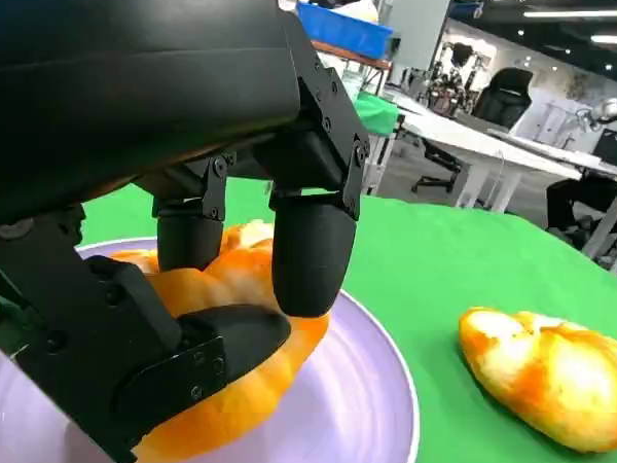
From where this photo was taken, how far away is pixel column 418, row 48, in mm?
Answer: Approximately 1265mm.
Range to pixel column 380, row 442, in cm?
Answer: 17.3cm from the camera.
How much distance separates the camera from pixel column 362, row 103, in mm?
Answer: About 917mm.
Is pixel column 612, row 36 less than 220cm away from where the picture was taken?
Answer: no
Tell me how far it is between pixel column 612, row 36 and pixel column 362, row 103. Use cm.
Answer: Around 489.4cm, point to point.
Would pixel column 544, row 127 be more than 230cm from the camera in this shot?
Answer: yes
